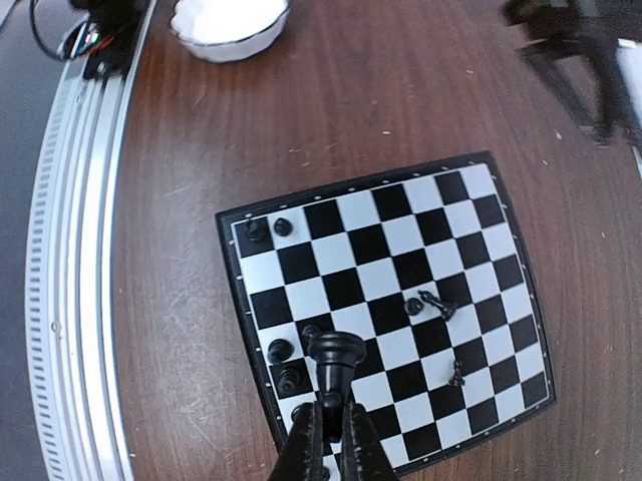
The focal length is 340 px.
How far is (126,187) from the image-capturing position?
0.313 meters

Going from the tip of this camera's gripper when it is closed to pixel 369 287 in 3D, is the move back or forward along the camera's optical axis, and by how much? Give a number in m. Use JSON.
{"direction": "forward", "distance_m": 0.196}

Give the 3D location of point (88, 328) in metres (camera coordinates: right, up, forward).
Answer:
(-0.242, -0.092, 0.281)

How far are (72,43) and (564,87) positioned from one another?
0.594 meters

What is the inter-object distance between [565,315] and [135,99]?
548mm

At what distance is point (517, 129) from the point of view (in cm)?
34.8

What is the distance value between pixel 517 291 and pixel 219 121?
1.136ft

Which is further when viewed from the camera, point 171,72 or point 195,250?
point 171,72

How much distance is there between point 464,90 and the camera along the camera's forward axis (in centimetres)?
35.5

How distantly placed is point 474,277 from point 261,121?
26.0cm

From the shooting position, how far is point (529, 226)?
12.78 inches

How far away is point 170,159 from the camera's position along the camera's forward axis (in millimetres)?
321

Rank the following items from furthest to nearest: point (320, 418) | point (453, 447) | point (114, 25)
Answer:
1. point (114, 25)
2. point (453, 447)
3. point (320, 418)

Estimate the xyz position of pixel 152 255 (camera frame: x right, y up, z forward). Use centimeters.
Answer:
(-16.7, -1.7, 30.1)

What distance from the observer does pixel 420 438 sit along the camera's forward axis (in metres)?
0.263

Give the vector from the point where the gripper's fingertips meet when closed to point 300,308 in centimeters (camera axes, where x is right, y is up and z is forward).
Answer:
(-2.3, -0.4, 19.0)

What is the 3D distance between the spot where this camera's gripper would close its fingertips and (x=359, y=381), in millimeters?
194

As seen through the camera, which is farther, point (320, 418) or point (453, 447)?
point (453, 447)

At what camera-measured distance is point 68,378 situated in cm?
26.6

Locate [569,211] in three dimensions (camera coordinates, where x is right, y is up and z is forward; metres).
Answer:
(0.288, 0.031, 0.332)

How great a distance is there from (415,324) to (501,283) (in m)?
0.095

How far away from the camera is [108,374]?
27.4 cm

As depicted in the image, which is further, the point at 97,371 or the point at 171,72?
the point at 171,72

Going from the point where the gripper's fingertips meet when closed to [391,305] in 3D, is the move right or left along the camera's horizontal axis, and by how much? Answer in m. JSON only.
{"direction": "right", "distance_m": 0.055}

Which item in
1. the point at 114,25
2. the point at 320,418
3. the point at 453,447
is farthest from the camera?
the point at 114,25

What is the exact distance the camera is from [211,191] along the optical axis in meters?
0.316

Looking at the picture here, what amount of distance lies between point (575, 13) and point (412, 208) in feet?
0.727
